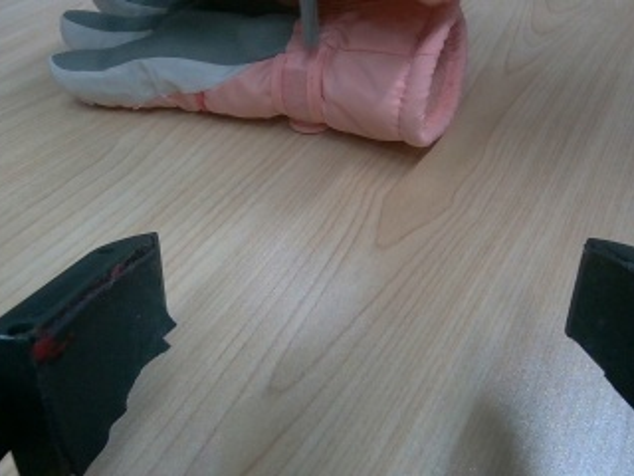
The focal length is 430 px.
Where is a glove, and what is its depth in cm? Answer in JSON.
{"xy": [195, 58], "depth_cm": 18.3}
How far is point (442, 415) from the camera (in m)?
0.11
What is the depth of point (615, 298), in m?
0.08
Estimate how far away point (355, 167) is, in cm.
17.4
